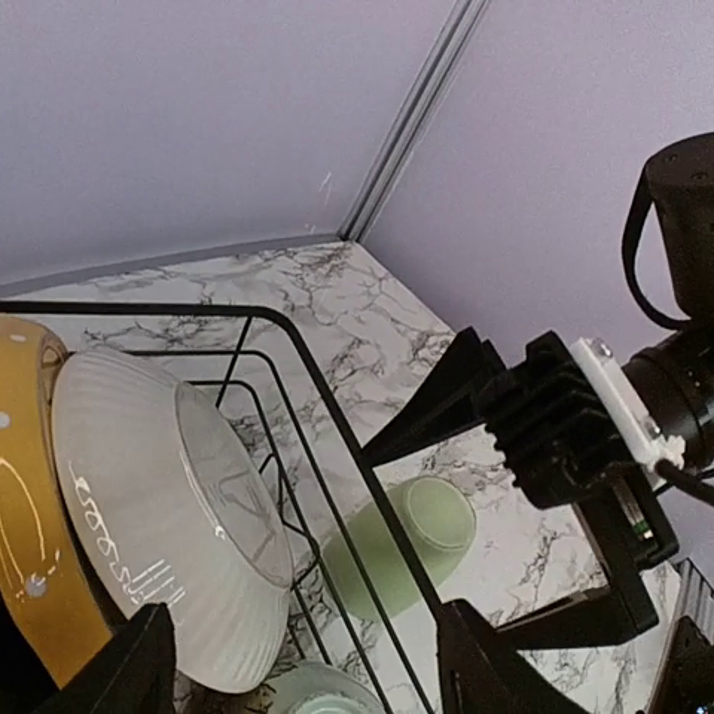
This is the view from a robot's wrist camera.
> how do i move the hand so it points straight at the yellow plate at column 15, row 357, left/right and up/down
[A] right: 10.7 cm; up: 2.2 cm [B] left: 10.7 cm; up: 2.2 cm [C] right: 10.7 cm; down: 2.2 cm [D] left: 10.7 cm; down: 2.2 cm
B
> How far are the tips of the gripper jaws from the white bowl at column 177, row 524?
[A] 10.6 cm [B] 15.9 cm
A
> Along the approach direction, how far must the gripper still advance to reach the yellow plate?
[A] 31.9 cm [B] 20.9 cm [C] 8.9 cm [D] 13.6 cm
C
